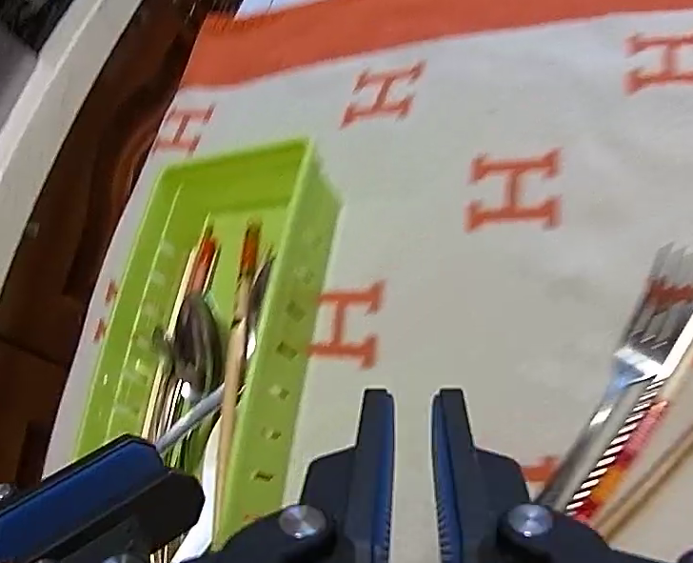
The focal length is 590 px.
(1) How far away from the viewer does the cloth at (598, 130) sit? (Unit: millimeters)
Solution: 269 millimeters
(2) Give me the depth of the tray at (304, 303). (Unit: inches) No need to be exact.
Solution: 12 inches
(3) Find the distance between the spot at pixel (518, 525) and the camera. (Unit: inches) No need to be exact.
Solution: 3 inches
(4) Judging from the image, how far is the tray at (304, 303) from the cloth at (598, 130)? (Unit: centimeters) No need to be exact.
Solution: 17 centimeters
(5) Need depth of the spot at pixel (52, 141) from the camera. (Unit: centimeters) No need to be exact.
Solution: 42 centimeters
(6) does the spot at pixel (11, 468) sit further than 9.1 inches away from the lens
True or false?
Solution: true
